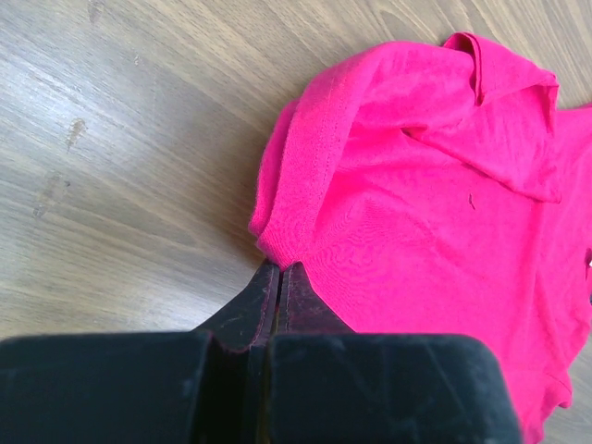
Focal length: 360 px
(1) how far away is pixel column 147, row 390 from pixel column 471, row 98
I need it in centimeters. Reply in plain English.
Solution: Straight line: 34.2cm.
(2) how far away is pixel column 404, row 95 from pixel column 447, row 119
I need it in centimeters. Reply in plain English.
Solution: Straight line: 5.2cm.
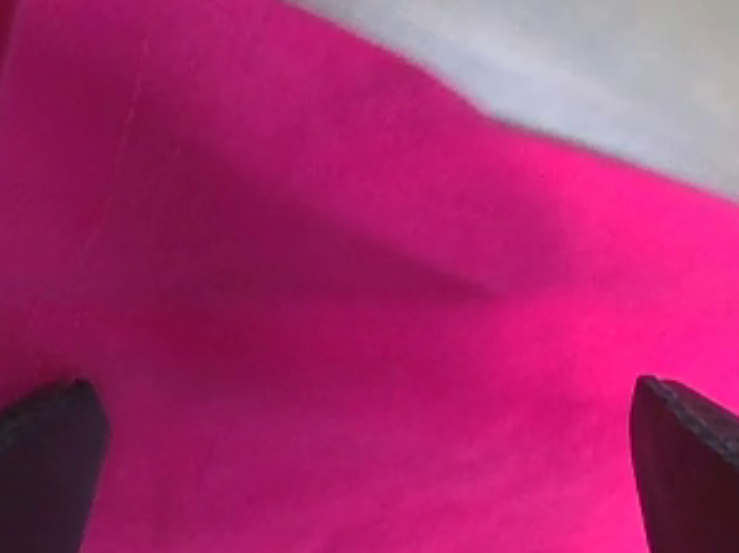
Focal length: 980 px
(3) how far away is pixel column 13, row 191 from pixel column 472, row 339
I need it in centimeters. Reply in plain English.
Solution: Straight line: 7.8cm.
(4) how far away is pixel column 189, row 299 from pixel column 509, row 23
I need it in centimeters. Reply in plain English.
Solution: Straight line: 6.9cm.
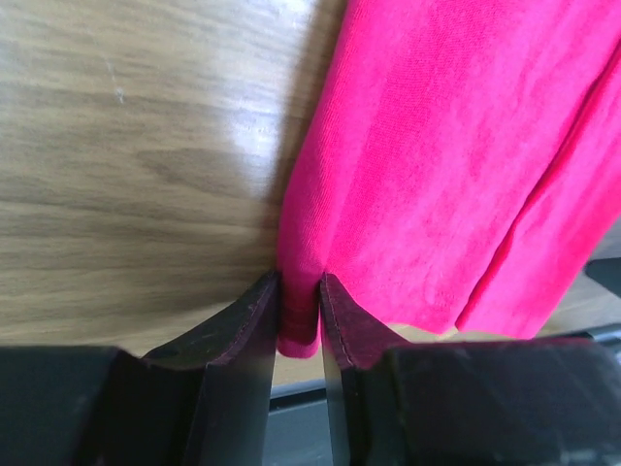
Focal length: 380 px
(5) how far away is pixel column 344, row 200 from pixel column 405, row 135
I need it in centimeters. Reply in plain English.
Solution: Straight line: 3.2cm.
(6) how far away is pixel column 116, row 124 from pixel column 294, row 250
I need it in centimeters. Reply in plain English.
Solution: Straight line: 6.6cm.
